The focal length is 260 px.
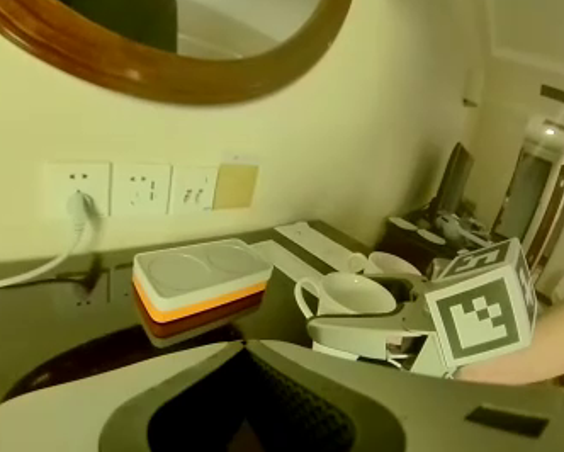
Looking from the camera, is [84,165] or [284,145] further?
[284,145]

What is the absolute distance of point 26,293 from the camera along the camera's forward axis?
21.7cm

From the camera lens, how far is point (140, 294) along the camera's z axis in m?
0.286

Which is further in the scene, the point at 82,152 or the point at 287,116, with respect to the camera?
the point at 287,116

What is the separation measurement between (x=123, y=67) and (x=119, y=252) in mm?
282

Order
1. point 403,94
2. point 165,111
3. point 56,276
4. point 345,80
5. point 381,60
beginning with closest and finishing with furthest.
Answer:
point 56,276
point 165,111
point 345,80
point 381,60
point 403,94

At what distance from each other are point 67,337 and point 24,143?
0.243 meters

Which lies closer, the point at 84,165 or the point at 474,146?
the point at 84,165

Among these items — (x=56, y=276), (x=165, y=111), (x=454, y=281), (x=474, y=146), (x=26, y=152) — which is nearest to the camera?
(x=454, y=281)

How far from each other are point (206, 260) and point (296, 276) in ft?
0.579

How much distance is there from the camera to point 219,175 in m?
0.460

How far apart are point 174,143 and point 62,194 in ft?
0.609

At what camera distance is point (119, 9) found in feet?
0.712

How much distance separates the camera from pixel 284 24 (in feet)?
1.331

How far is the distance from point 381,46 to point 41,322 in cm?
97.9

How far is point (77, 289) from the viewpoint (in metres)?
0.261

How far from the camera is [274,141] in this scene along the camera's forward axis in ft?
1.725

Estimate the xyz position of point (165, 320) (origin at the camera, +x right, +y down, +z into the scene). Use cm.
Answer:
(-13.3, 11.2, 27.1)

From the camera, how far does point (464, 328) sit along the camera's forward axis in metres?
0.163

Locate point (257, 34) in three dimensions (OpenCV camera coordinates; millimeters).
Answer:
(-34, -329, 374)

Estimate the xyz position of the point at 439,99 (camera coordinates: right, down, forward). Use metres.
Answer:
(0.890, -0.681, 1.244)

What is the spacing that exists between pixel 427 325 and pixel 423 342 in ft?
0.044

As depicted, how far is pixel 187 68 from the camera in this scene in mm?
310
